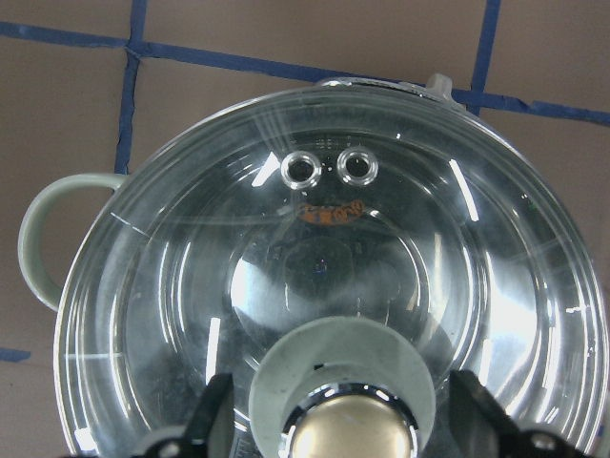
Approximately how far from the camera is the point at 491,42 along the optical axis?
0.31 meters

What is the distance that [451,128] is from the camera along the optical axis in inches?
7.17

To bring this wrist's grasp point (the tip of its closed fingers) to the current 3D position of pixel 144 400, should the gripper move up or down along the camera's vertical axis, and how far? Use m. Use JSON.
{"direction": "down", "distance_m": 0.022}

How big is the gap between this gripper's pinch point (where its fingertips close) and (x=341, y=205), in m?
0.08

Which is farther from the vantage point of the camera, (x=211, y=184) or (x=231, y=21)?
(x=231, y=21)

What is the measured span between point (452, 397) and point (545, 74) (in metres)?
0.27

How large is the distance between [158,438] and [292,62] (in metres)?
0.26

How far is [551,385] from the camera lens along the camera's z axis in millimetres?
197

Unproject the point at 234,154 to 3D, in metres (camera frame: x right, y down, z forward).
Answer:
(-0.031, -0.032, 0.188)

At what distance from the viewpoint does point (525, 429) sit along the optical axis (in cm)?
11.0

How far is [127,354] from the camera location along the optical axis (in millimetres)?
198

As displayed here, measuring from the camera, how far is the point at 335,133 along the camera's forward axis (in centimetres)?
18.9

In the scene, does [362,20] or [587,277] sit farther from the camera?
[362,20]

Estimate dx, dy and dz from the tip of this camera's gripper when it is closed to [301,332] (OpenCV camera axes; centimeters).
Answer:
(-1.4, -2.0, 0.0)

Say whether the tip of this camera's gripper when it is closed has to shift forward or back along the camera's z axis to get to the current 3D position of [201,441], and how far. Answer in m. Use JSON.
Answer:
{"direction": "back", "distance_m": 0.049}

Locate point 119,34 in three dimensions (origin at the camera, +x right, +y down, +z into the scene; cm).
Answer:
(-13.0, -13.4, 30.6)

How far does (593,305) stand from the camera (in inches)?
7.28

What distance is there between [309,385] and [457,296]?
103 mm

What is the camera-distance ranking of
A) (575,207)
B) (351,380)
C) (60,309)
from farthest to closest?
(575,207) > (60,309) > (351,380)

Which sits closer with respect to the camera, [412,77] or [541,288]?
[541,288]

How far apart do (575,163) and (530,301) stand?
6.92 inches

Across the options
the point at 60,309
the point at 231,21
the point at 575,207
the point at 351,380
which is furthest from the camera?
the point at 575,207

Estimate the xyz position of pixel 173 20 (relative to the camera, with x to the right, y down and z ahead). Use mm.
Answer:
(-92, -144, 305)

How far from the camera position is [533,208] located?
187 mm

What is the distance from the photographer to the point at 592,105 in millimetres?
317

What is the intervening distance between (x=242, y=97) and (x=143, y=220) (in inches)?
6.11

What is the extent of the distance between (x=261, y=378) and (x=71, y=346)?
8.4 centimetres
